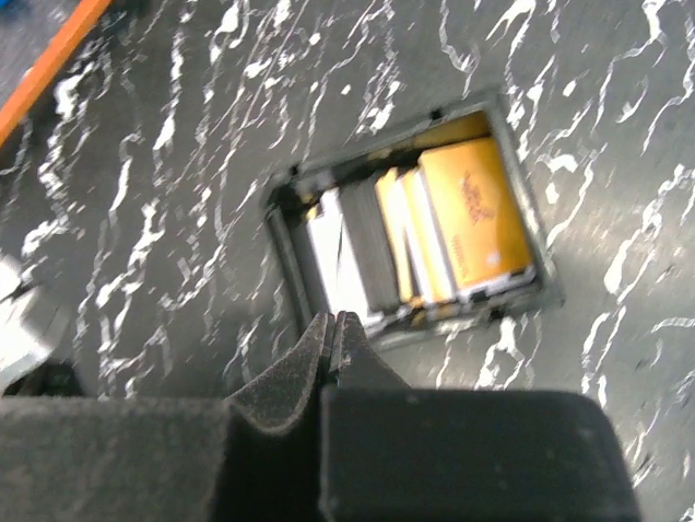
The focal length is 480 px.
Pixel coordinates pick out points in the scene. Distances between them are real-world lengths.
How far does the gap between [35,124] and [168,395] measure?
29.9cm

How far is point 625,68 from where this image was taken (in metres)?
0.291

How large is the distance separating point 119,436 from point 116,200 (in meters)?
0.457

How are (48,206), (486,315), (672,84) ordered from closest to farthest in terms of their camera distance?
(486,315)
(672,84)
(48,206)

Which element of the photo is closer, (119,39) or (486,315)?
(486,315)

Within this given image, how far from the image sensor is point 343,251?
0.329 m

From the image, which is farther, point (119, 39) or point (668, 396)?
point (119, 39)

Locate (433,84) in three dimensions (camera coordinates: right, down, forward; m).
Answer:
(0.061, -0.125, 0.334)

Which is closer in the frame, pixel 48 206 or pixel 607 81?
pixel 607 81

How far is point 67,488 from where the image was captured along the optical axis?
0.030 metres

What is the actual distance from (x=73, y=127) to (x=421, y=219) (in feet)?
1.167

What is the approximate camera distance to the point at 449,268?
0.300 metres

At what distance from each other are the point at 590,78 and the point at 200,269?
1.074 ft

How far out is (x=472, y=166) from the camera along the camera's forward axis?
0.298 meters

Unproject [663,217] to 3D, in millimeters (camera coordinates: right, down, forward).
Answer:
(197, -27, 287)

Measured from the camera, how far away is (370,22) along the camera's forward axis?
0.349m

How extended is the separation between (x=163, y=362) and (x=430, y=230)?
0.898 ft

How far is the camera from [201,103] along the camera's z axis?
0.403 meters

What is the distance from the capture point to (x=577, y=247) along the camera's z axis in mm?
304

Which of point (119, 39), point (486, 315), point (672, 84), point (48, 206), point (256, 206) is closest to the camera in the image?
point (486, 315)

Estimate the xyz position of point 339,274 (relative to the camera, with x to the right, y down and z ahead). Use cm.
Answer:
(-0.5, 0.9, 33.3)

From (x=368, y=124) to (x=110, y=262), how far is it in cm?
27.3

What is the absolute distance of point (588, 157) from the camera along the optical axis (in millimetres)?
300
